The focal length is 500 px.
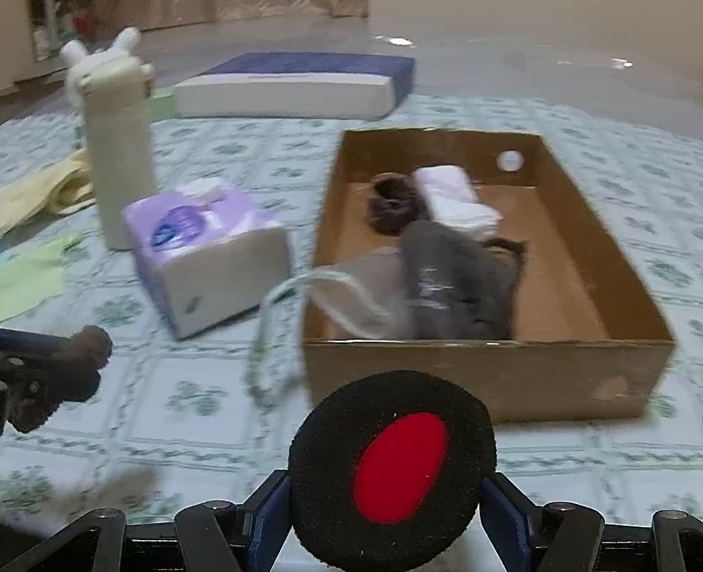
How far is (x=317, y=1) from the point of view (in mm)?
2040

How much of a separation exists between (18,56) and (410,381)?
227.3 cm

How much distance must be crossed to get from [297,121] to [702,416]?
65.0cm

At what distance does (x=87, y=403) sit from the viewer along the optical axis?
308 mm

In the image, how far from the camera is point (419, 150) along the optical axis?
0.528 metres

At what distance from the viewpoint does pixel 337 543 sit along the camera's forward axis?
119 millimetres

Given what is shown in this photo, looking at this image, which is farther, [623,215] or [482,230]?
[623,215]

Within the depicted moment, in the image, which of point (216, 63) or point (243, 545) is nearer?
point (243, 545)

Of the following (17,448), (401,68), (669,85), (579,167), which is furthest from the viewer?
(669,85)

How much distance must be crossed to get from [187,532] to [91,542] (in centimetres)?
1.9

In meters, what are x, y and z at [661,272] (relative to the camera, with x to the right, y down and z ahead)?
(0.297, -0.022, 0.426)

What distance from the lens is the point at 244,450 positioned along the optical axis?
0.278 metres

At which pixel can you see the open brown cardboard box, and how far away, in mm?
(587, 367), 256 mm

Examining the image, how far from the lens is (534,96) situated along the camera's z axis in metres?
0.875

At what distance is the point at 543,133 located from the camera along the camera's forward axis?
686mm

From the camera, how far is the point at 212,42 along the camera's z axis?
1517 millimetres

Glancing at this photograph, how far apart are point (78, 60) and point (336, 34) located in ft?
3.396

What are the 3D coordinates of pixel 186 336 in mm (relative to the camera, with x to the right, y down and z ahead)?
(-121, 34, 356)
